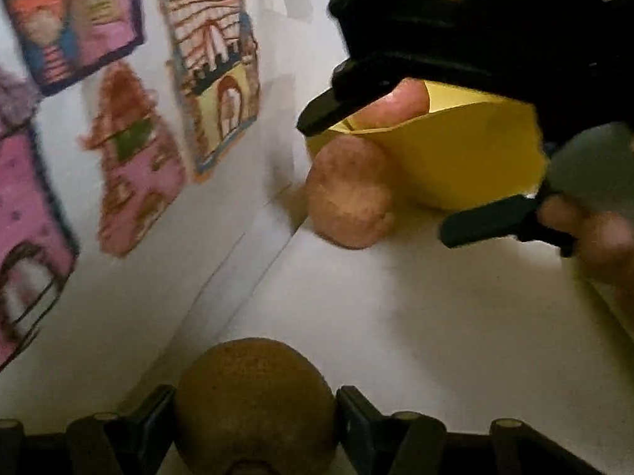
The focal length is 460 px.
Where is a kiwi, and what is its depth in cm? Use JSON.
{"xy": [253, 407], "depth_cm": 12.1}
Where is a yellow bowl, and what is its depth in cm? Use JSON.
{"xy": [471, 150], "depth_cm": 23.6}
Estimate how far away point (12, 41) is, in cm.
9.2
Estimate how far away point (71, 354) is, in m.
0.13
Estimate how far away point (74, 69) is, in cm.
11.3
